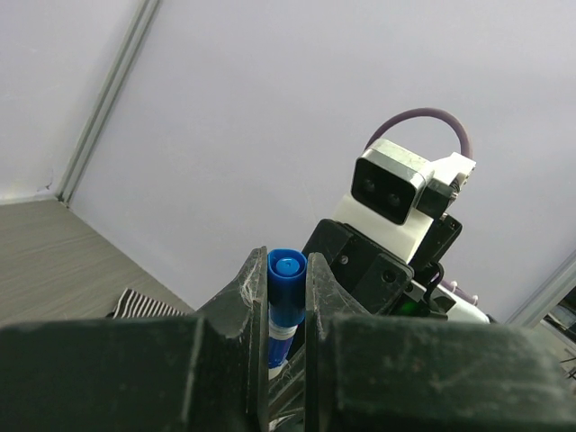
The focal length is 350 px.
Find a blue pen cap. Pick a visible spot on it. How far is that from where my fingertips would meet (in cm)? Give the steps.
Where the fingertips would meet: at (282, 258), depth ≈ 14.9 cm
Blue pen cap: at (286, 263), depth ≈ 12.6 cm
Forward = object depth - fingertip depth = 12.6 - 14.9 = -2.3 cm
Right of the fingertips ≈ 0.2 cm
Down from the fingertips ≈ -0.1 cm
Total distance = sqrt(forward^2 + right^2 + down^2) = sqrt((-2.3)^2 + 0.2^2 + (-0.1)^2) = 2.3 cm
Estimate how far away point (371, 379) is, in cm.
3.6
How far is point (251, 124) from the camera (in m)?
0.766
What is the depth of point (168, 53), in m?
0.790
